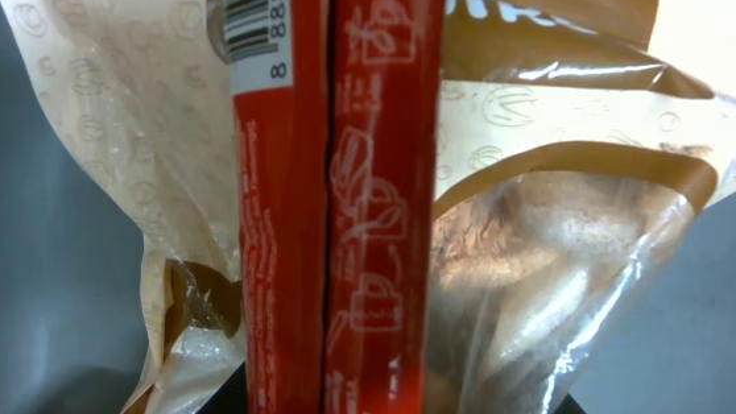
How much more remote from the camera is pixel column 120, row 224 than pixel column 306, row 272? Measure in centimeters. -> 6.3 centimetres.
closer one? pixel column 79, row 87 / pixel column 315, row 61 -> Pixel column 315, row 61.
10 centimetres: is pixel column 256, row 344 farther than that from the camera? Reply YES or NO. -> NO.
Pixel column 616, row 404: more than 4 centimetres from the lens or not? Reply YES or NO. -> YES.
Quick sanity check: pixel column 311, row 124 more than 3 centimetres out from the camera? Reply YES or NO. -> YES.
